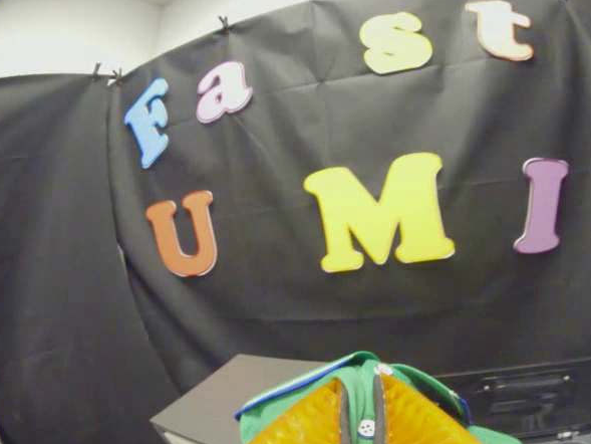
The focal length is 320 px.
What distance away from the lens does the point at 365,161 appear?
790 millimetres

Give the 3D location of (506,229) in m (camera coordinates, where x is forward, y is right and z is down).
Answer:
(0.662, 0.503, 0.012)

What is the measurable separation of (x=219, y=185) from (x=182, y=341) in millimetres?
717

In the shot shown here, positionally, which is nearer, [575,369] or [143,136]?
[575,369]

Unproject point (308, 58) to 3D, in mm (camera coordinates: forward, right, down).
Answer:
(835, 9, -548)

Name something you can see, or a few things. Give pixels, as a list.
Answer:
- green garment (366,370)
- washing machine (217,402)

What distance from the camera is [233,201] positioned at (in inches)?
38.58

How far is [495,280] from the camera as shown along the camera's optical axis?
683mm

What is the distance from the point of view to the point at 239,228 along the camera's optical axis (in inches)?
38.42

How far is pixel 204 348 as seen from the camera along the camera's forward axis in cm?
107.4

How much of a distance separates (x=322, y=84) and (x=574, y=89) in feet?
2.279

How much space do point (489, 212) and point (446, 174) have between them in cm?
15.1

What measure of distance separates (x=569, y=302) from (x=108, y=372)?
1.524m

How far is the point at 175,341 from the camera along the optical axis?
1165 millimetres

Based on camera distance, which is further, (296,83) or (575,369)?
(296,83)

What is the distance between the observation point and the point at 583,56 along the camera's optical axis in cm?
49.2

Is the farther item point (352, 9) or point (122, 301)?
point (122, 301)

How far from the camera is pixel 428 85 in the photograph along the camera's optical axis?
704 mm
